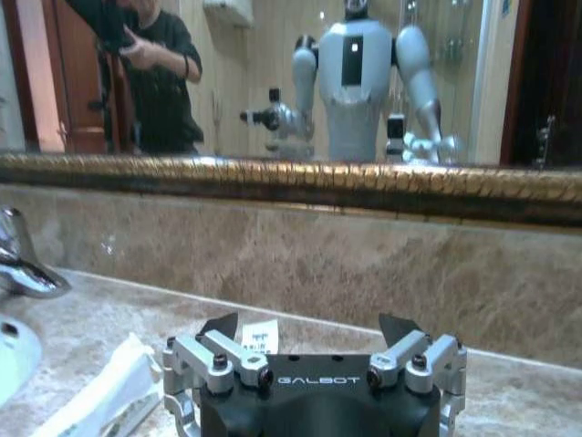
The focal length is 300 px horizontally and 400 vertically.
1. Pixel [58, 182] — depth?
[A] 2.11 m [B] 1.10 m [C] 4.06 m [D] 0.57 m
D
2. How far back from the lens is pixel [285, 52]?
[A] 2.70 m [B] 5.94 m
A
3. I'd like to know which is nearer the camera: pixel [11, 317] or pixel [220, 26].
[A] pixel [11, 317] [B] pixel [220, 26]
A
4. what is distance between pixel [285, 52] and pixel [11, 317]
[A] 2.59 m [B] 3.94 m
A
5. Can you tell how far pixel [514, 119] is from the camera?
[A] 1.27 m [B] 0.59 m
A
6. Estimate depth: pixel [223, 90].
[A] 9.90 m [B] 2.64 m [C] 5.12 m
B
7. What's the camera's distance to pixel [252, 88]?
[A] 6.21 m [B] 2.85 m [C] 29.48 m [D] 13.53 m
B
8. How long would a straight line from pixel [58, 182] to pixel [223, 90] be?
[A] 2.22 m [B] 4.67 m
A
